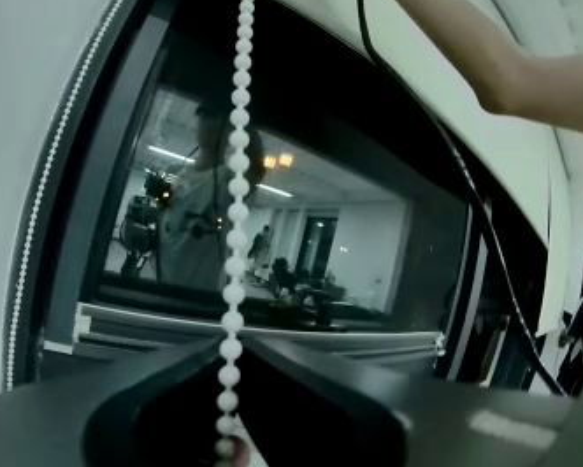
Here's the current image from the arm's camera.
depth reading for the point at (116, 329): 231 millimetres
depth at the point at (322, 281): 410 millimetres
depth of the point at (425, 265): 569 millimetres
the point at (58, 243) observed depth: 189 millimetres
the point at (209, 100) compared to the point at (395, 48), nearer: The point at (209, 100)
